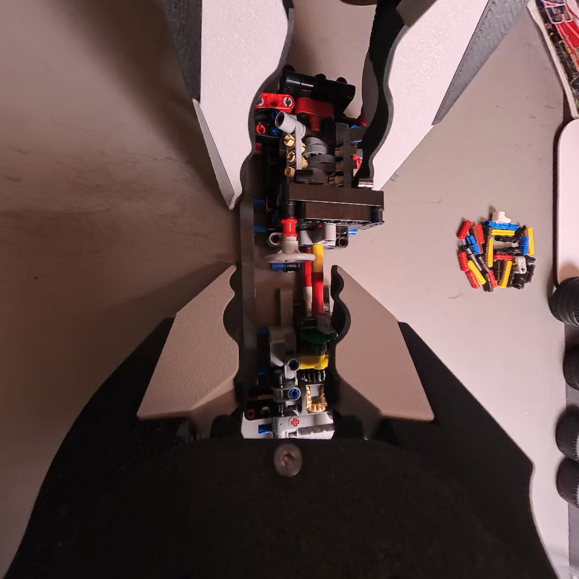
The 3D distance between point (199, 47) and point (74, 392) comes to 171 millimetres.
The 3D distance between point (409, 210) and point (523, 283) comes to 122 millimetres.
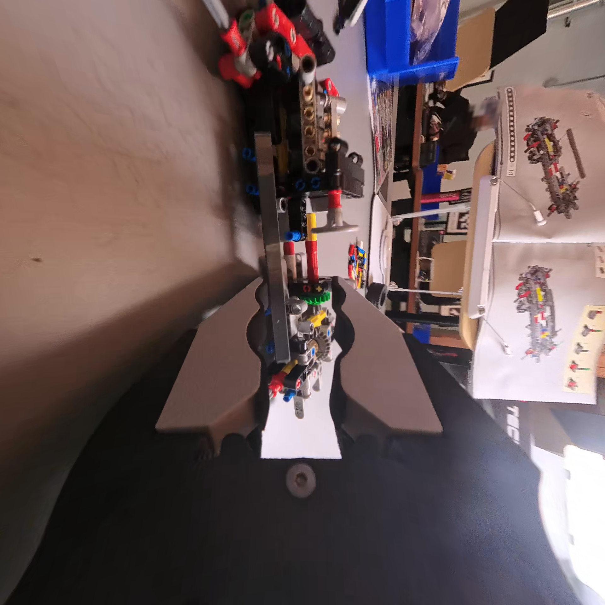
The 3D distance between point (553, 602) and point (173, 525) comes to 61 millimetres.
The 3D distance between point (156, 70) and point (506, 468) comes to 157 millimetres.
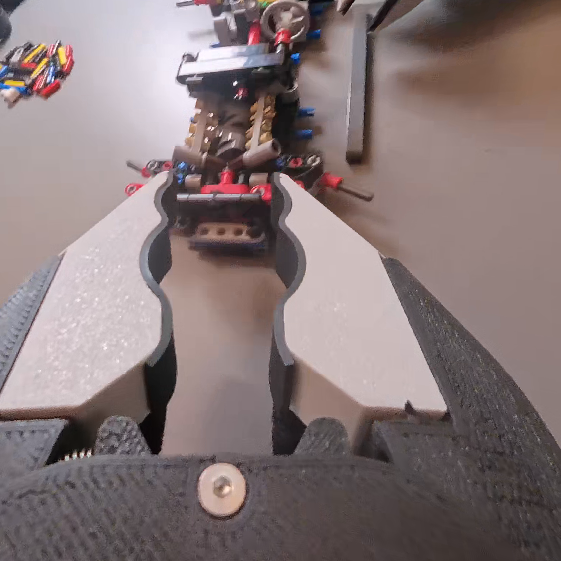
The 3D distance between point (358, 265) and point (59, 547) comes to 73 millimetres.
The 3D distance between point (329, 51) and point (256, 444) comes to 219 millimetres.
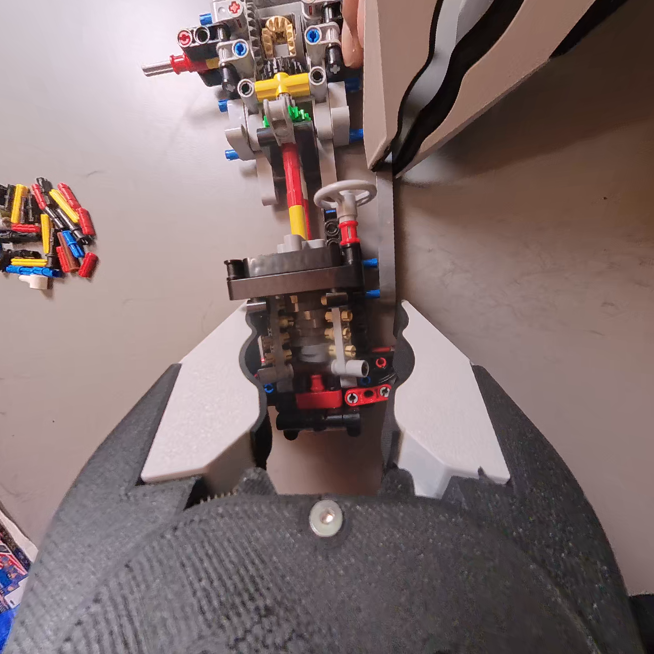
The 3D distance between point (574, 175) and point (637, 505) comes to 178 millimetres.
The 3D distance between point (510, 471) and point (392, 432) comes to 27 millimetres.
